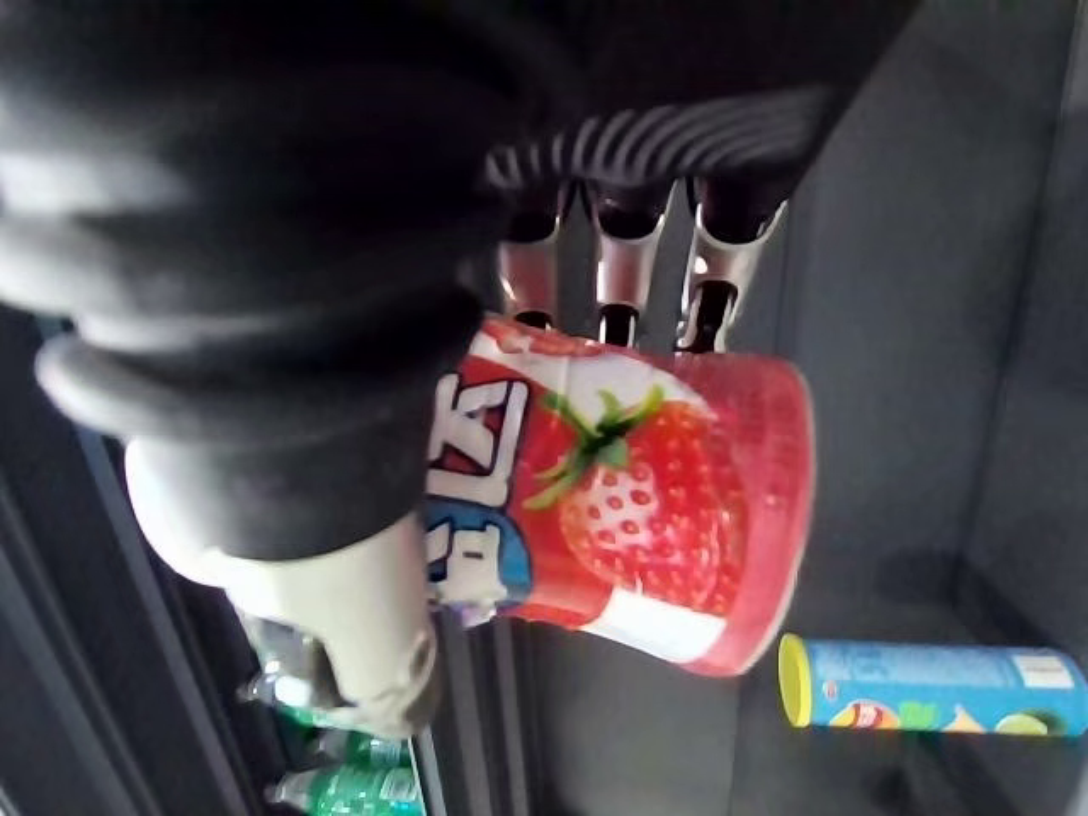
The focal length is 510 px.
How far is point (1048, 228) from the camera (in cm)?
45.3
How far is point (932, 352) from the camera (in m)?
0.504
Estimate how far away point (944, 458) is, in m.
0.536
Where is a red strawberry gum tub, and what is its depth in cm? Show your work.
Location: (621, 493)
Endpoints: (597, 635), (636, 355)
Span in pixels = sqrt((636 - 597)**2 + (635 - 355)**2) = 283 px
Actual span ~ 5.6 cm
Distance from the camera = focal length * actual span / span in pixels = 510 * 5.6 / 283 = 10.1 cm
